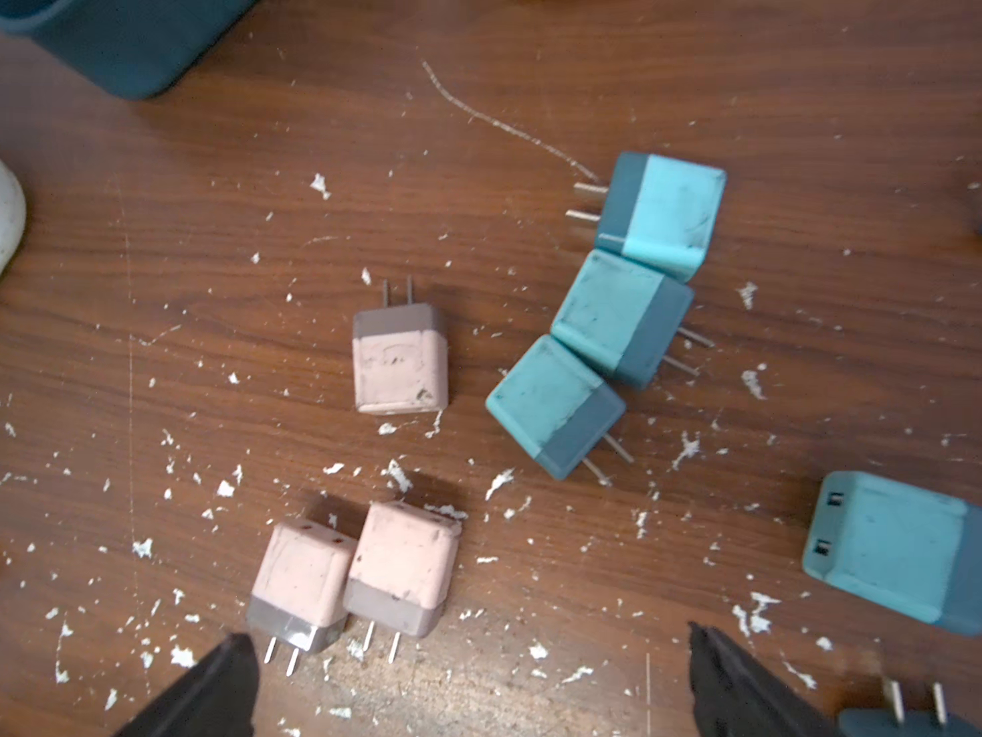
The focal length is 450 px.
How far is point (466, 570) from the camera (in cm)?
21.5
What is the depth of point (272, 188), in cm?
26.5
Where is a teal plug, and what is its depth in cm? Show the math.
Location: (662, 199)
Edges: (576, 188), (712, 229)
Span in the image = √((712 - 576)² + (229 - 188)²) = 142 px
True span ≈ 6.2 cm
Depth = focal length · true span / span in the image = 450 · 6.2 / 142 = 19.6 cm
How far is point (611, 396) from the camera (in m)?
0.18
